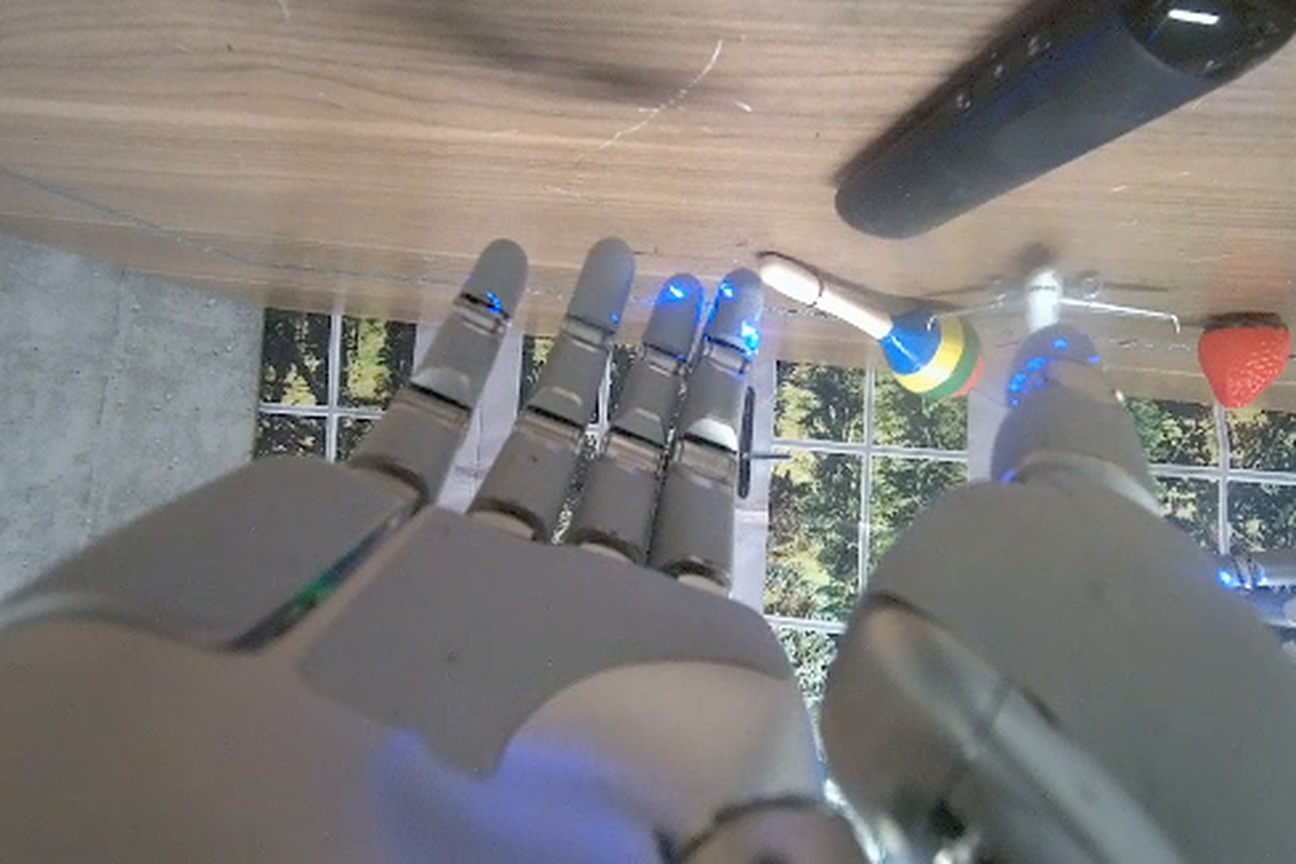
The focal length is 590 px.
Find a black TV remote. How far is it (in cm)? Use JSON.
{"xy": [1196, 6], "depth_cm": 11.5}
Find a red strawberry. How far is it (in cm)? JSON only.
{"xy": [1244, 343], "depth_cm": 33.5}
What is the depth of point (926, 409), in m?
0.700
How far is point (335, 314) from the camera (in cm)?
78.6
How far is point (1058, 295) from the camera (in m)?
0.286
